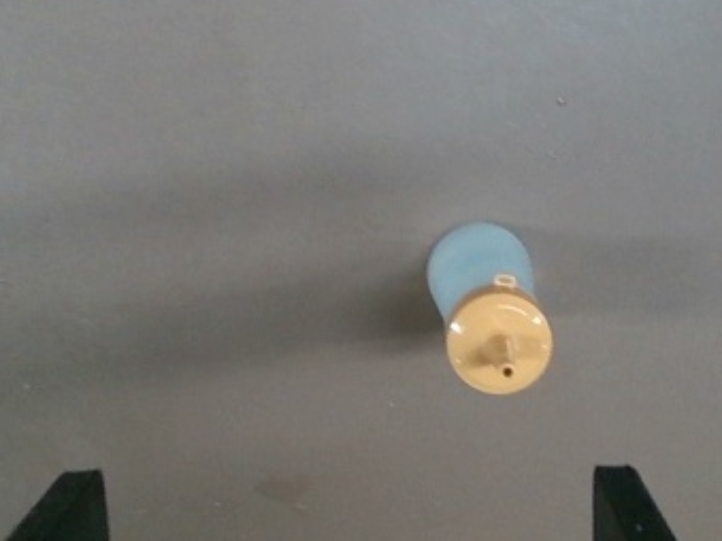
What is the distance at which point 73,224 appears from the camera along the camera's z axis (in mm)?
584

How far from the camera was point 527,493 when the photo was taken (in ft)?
1.993

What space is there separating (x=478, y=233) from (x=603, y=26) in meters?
0.161

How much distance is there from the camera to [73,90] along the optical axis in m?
0.562

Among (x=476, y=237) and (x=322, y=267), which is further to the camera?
(x=322, y=267)

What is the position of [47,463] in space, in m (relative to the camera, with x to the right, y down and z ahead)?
(-0.226, 0.138, 0.627)

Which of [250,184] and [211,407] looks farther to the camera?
[211,407]

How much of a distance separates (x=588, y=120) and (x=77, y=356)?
39.4 centimetres

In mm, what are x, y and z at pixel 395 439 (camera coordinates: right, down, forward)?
(25, 119, 605)

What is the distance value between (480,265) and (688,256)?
0.567 feet

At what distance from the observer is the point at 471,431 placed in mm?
600

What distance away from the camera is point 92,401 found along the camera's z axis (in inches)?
24.14

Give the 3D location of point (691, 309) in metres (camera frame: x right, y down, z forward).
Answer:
(0.230, 0.027, 0.568)

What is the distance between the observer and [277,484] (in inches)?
24.35

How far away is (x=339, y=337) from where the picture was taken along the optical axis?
590 millimetres

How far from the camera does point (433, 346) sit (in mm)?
587

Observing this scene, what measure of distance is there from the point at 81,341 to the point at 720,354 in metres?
0.451

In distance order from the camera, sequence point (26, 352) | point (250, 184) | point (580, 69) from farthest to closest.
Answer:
point (26, 352)
point (250, 184)
point (580, 69)

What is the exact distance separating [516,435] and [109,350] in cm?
29.5

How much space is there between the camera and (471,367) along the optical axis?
0.423 metres

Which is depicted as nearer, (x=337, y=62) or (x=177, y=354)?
(x=337, y=62)

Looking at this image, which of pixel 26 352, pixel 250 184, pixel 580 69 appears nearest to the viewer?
pixel 580 69

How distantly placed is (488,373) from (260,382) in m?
0.226
